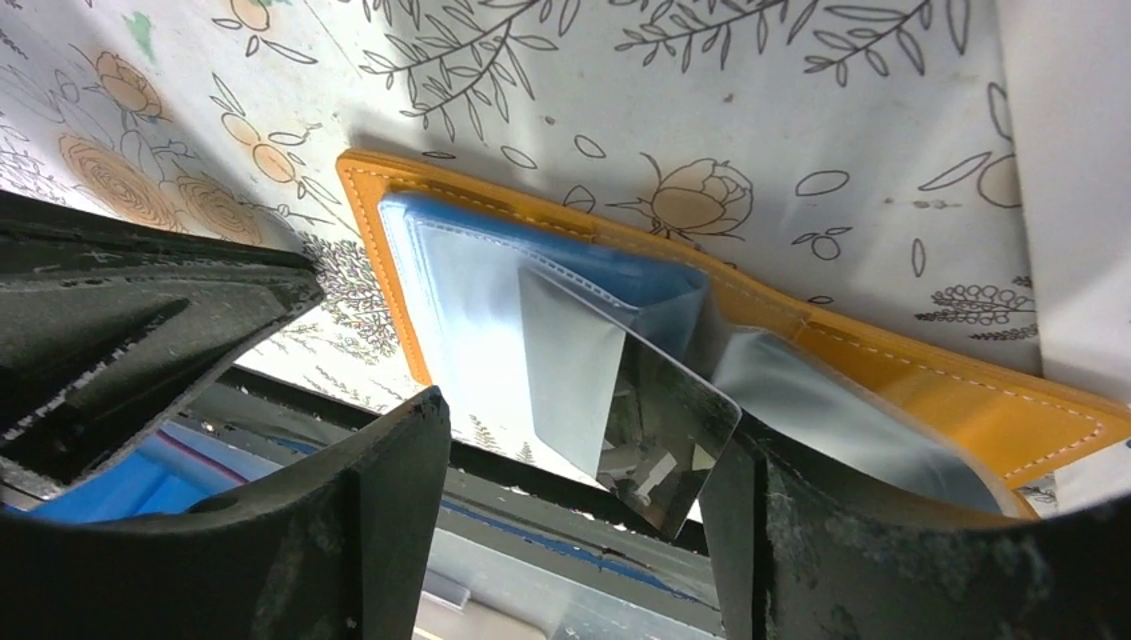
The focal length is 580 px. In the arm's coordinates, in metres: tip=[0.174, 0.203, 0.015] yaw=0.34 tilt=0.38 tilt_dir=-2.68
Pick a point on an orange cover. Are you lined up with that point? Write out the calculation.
Orange cover: pixel (1023, 420)
Going straight down, the gripper lands at: (568, 397)
Offset right in the image ≈ 0.091 m
Offset up in the image ≈ 0.030 m, after correcting for the viewing angle (in raw pixels, the point is below the landing spot)
Image right, in the arm's axes = (cos(yaw), sin(yaw)) = (cos(0.34), sin(0.34)) = (0.943, 0.333)
Image up, in the arm's axes = (-sin(yaw), cos(yaw)) = (-0.333, 0.943)
Move = offset right × image right + offset up × image up = 0.091 × (0.943, 0.333) + 0.030 × (-0.333, 0.943) = (0.076, 0.059) m
Target = tip + move = (0.174, 0.203) + (0.076, 0.059) = (0.250, 0.262) m
Length of the move = √(0.076² + 0.059²) = 0.096 m
Lined up (within 0.02 m)? 0.096 ≥ 0.02, so no
